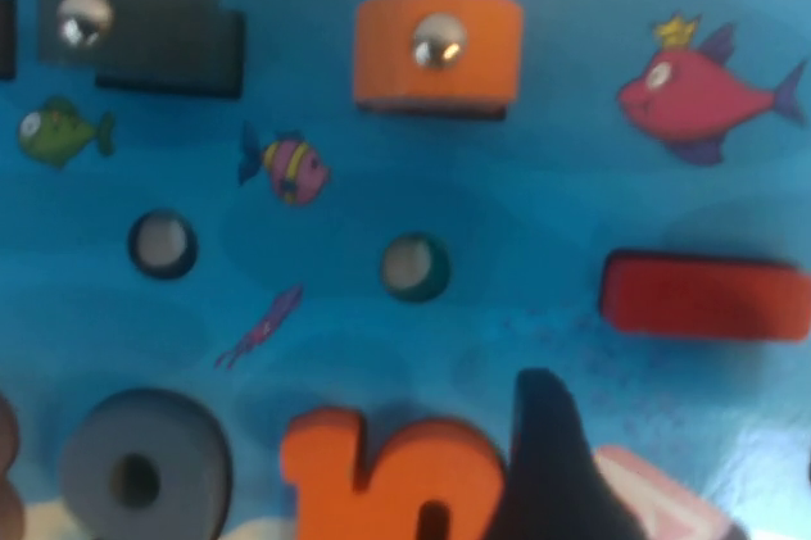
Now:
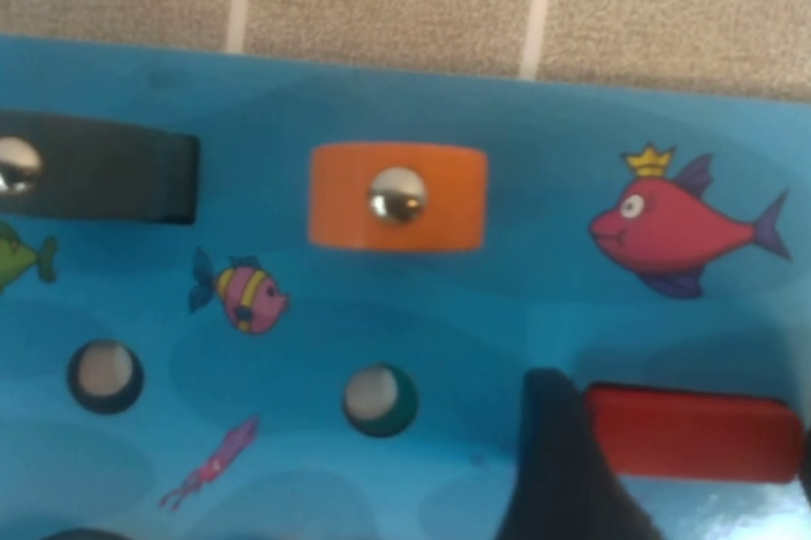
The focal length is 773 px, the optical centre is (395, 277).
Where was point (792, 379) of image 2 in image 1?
[808, 241]
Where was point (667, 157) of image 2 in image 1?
[694, 25]
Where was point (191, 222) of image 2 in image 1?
[238, 97]
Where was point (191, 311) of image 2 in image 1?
[240, 183]
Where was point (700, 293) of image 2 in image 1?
[720, 160]
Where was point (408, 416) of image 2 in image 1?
[441, 283]
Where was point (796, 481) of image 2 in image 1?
[806, 340]
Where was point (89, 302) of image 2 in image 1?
[145, 175]
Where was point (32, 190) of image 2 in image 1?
[102, 42]
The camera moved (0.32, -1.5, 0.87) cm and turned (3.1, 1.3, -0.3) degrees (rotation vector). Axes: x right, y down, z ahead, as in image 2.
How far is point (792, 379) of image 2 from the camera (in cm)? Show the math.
In image 1: (808, 241)
Lens distortion: small
With the camera's turn undone = (808, 241) rotated by (-3.1, -1.3, 0.3) degrees = (785, 285)
Parallax in y = 285 - 379 = -94 px
Pixels from centre = 285 - 277 = 8 px
Depth = (focal length * move down - pixels from centre * move ahead) / parallax = (773 * (-1.5) - 8 * 0.87) / (-94) = (-1159.5 - 6.96) / (-94) = -1166.46 / (-94) = 12.4 cm
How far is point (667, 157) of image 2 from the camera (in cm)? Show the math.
In image 1: (694, 25)
Lens distortion: small
With the camera's turn undone = (694, 25) rotated by (-3.1, -1.3, 0.3) degrees = (671, 74)
Parallax in y = 74 - 157 = -83 px
Pixels from centre = 74 - 277 = -203 px
Depth = (focal length * move down - pixels from centre * move ahead) / parallax = (773 * (-1.5) - (-203) * 0.87) / (-83) = (-1159.5 - (-176.61)) / (-83) = -982.89 / (-83) = 11.8 cm
